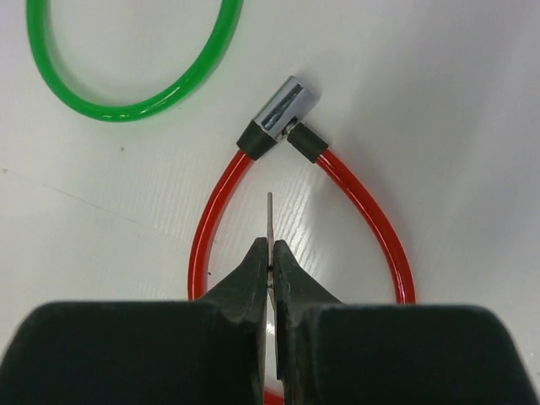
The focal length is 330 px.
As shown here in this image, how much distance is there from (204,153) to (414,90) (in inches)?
6.22

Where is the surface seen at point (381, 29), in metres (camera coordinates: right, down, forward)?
(0.074, -0.120, 0.222)

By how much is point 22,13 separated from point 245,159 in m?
0.243

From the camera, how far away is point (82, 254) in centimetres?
29.4

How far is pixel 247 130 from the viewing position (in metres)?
0.229

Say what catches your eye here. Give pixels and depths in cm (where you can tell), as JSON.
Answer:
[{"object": "small silver key", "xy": [270, 218], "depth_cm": 24.8}, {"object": "silver barrel", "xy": [288, 105], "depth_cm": 22.0}, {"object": "red cable lock", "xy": [367, 210]}]

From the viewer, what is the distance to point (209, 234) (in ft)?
0.835

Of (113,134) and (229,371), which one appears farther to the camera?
(113,134)

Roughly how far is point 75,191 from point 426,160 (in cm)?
28.7

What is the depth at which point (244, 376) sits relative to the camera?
61 mm

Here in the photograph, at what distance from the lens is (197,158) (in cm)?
26.0

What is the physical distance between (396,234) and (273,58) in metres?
0.154

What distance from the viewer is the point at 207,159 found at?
259mm

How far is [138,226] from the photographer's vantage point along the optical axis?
0.912 ft

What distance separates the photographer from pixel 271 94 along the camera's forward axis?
24.3 cm

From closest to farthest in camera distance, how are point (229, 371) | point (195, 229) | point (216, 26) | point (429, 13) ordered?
point (229, 371)
point (429, 13)
point (216, 26)
point (195, 229)

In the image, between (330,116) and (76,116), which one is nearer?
(330,116)

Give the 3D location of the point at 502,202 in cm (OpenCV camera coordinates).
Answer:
(15.1, -0.2, 21.6)
